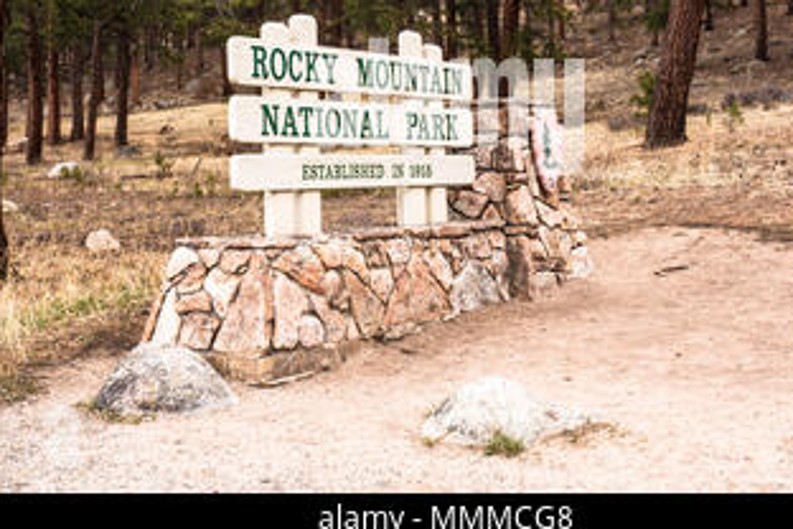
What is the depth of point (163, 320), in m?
6.422
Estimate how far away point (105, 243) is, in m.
10.727
